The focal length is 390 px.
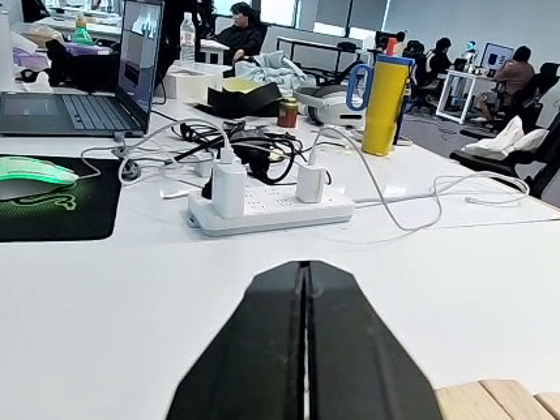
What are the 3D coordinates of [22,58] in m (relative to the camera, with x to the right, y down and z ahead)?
(-0.679, -0.398, 1.131)

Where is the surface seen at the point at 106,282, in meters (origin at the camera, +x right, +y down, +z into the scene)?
(-0.160, 0.068, 0.371)

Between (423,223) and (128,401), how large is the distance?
0.469 metres

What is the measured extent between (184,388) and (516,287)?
0.478 metres

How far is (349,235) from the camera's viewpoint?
518 mm

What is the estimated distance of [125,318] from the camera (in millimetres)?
327

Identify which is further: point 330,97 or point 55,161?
point 330,97

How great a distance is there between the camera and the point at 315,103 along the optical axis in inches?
45.29

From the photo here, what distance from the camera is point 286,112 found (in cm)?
106.3

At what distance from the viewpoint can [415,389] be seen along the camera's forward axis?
5.8 cm

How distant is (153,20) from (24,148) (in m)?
0.336

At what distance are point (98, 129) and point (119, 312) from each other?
0.557 meters

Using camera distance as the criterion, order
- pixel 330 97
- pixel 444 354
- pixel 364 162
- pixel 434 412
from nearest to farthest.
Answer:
pixel 434 412 < pixel 444 354 < pixel 364 162 < pixel 330 97

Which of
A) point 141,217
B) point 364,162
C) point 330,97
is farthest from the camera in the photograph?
point 330,97

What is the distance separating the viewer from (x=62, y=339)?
30.0cm

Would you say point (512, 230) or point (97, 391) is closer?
point (97, 391)

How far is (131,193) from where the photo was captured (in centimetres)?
57.3

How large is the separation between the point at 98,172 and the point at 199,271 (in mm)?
309

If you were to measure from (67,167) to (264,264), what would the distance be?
0.376 meters

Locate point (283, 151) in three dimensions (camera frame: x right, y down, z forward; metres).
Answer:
(0.009, -0.119, 0.836)

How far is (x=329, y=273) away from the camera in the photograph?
89 mm

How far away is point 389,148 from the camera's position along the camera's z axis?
93.1 centimetres

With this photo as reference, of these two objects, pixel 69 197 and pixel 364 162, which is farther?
pixel 364 162
